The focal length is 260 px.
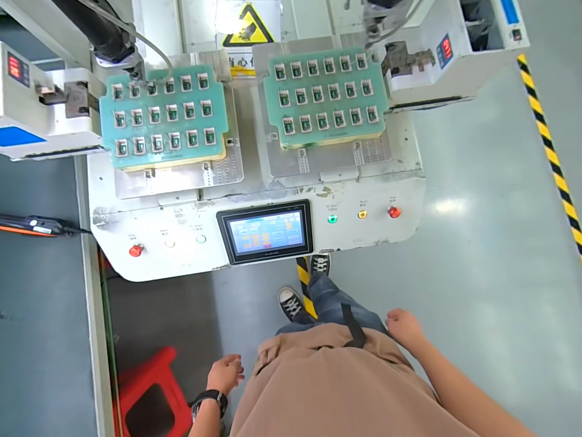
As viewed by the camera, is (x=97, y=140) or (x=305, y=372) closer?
(x=305, y=372)

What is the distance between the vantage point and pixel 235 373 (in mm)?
555

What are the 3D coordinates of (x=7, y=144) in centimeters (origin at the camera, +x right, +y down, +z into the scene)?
(-53.0, -13.9, 47.7)

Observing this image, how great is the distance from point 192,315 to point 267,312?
0.38m

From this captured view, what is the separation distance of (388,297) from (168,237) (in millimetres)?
2153

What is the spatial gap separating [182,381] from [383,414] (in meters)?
1.26

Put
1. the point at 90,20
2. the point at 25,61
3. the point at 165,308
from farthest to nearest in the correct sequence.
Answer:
the point at 165,308 → the point at 25,61 → the point at 90,20

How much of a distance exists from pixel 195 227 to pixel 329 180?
1.015 ft

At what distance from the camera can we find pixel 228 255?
0.60 meters

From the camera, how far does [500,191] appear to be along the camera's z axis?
5.544 feet

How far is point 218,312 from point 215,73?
3.731 ft

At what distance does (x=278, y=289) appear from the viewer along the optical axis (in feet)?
4.40

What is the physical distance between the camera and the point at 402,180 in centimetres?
55.6

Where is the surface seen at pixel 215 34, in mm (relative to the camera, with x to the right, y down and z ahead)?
(-176, -427, 593)

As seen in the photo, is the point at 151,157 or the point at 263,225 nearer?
the point at 151,157

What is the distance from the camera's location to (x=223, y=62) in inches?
20.80

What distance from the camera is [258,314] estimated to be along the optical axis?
133.8 centimetres

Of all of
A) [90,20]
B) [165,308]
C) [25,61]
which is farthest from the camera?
[165,308]

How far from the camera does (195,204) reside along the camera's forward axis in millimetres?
541

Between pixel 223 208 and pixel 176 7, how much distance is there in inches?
18.99

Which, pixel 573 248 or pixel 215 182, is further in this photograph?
pixel 573 248

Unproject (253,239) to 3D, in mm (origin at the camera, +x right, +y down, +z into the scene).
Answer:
(-87, 47, 585)

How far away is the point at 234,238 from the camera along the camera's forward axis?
579mm
